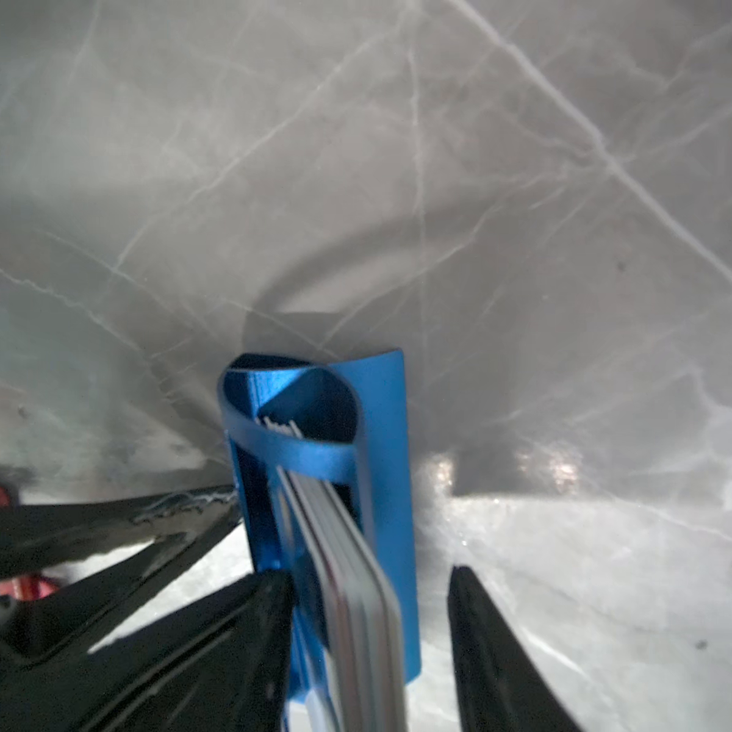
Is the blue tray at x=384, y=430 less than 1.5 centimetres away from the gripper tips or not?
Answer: No.
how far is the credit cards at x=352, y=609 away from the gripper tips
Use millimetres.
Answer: 28 millimetres.
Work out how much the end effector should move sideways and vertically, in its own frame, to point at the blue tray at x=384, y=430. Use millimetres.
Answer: Right by 6 millimetres, then up by 24 millimetres.
